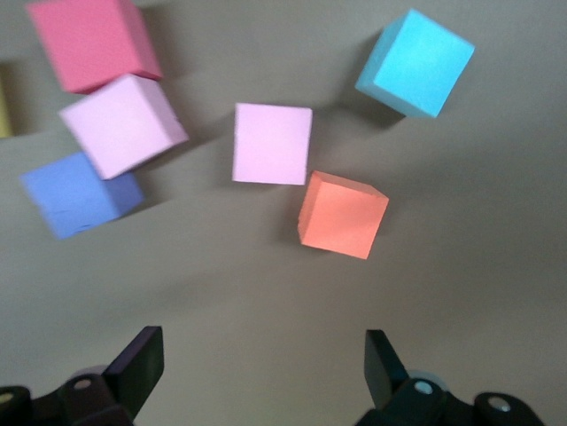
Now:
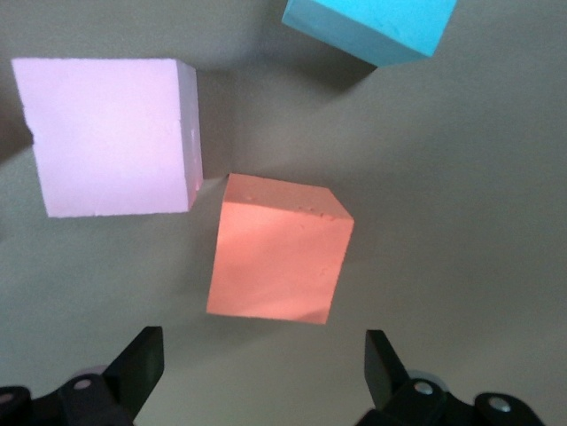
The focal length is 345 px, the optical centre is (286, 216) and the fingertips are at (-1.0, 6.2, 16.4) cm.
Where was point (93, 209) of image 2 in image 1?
[256, 178]
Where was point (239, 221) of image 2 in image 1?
[328, 191]
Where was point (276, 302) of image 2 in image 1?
[341, 241]
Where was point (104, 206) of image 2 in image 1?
[262, 177]
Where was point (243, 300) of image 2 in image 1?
[323, 237]
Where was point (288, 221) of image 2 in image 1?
[353, 195]
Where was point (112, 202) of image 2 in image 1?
[267, 176]
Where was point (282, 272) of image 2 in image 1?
[346, 224]
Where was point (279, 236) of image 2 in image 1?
[348, 202]
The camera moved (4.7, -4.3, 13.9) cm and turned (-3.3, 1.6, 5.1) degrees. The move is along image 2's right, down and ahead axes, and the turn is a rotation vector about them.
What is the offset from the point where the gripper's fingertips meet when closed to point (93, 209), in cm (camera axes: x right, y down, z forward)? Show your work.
In image 1: (256, 178)
Lens distortion: small
Without the rotation = (256, 178) rotated by (3.3, -1.6, -5.1) degrees = (242, 161)
Shift in x = 242 - 93 = 149 px
Pixels from centre = 242 - 286 = -44 px
Depth = (focal length · move right - pixels from centre · move ahead) / shift = (345 · 4.7 - (-44) · 13.9) / 149 = (1621.5 - (-611.6)) / 149 = 2233.1 / 149 = 15.0 cm
Right of the camera = (x - centre x) · depth / focal length = (93 - 286) · 15.0 / 345 = -8.4 cm
Down from the camera = (y - centre y) · depth / focal length = (209 - 216) · 15.0 / 345 = -0.3 cm
From the fingertips = (right, down, depth) - fingertips = (-8.4, -0.3, 15.0) - (-1.0, 6.2, 16.4) = (-7.4, -6.5, -1.4) cm
If I closed now, would that point be between the fingertips? no
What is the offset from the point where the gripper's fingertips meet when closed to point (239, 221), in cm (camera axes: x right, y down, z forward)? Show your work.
In image 1: (328, 191)
Lens distortion: small
Without the rotation = (328, 191) rotated by (3.3, -1.6, -5.1) degrees = (315, 168)
Shift in x = 315 - 239 = 76 px
Pixels from centre = 315 - 286 = 29 px
Depth = (focal length · move right - pixels from centre · move ahead) / shift = (345 · 4.7 - 29 · 13.9) / 76 = (1621.5 - 403.1) / 76 = 1218.4 / 76 = 16.0 cm
Right of the camera = (x - centre x) · depth / focal length = (239 - 286) · 16.0 / 345 = -2.2 cm
Down from the camera = (y - centre y) · depth / focal length = (221 - 216) · 16.0 / 345 = 0.2 cm
From the fingertips = (right, down, depth) - fingertips = (-2.2, 0.2, 16.0) - (-1.0, 6.2, 16.4) = (-1.2, -6.0, -0.4) cm
If I closed now, would that point be between the fingertips? no
